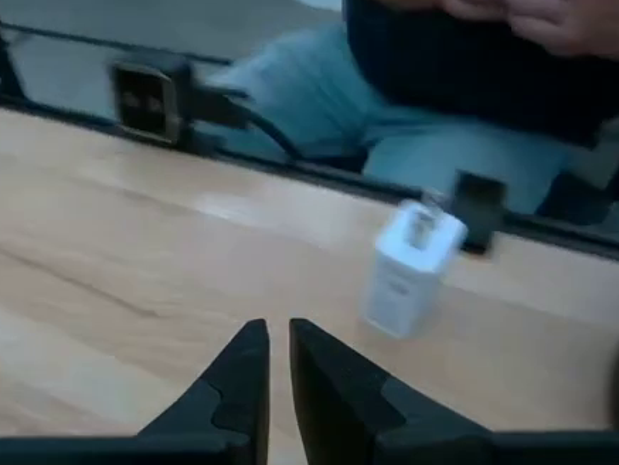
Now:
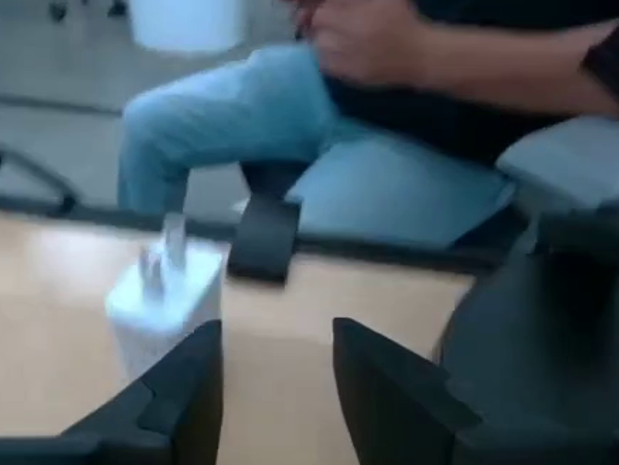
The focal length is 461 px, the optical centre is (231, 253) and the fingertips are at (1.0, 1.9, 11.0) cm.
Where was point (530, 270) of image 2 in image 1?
out of view
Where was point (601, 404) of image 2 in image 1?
out of view
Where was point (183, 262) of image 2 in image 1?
[439, 223]
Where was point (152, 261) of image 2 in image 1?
[415, 220]
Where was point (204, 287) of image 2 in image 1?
[449, 245]
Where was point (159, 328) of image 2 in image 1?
[419, 271]
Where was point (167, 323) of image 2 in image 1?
[426, 269]
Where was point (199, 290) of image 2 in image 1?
[446, 247]
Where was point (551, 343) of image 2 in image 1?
out of view
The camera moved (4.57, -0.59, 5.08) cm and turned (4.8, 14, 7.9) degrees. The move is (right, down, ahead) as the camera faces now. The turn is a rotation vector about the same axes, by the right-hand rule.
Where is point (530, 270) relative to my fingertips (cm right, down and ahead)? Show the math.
Match in image 1: out of view, so can't triangulate
Estimated depth: about 16.0 cm
Right of the camera = (x - centre x) * depth / focal length = (530 - 231) * 16.0 / 461 = 10.4 cm
Down from the camera = (y - centre y) * depth / focal length = (270 - 253) * 16.0 / 461 = 0.6 cm
Offset = (right, down, depth) - fingertips = (10.4, 0.6, 16.0) - (1.0, 1.9, 11.0) = (9.4, -1.3, 5.0) cm
Between the fingers? no
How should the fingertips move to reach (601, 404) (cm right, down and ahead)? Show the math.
Match in image 1: out of view, so can't triangulate
Estimated depth: about 12.0 cm
Right of the camera: about 9.8 cm
Down from the camera: about 4.0 cm
Offset = (right, down, depth) - fingertips = (9.8, 4.0, 12.0) - (1.0, 1.9, 11.0) = (8.8, 2.1, 1.0) cm
Between the fingers? no
